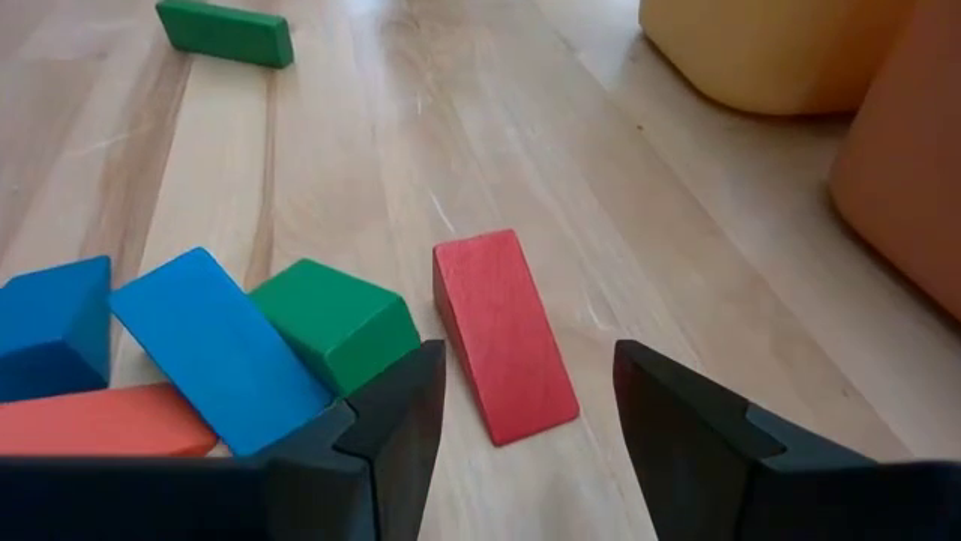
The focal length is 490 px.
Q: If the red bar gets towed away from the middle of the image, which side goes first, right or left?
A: left
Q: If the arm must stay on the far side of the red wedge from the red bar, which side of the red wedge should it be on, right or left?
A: right
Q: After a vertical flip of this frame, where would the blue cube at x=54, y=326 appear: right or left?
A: left
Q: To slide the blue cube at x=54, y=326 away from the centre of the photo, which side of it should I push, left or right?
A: right
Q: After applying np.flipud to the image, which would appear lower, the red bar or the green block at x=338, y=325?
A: the green block
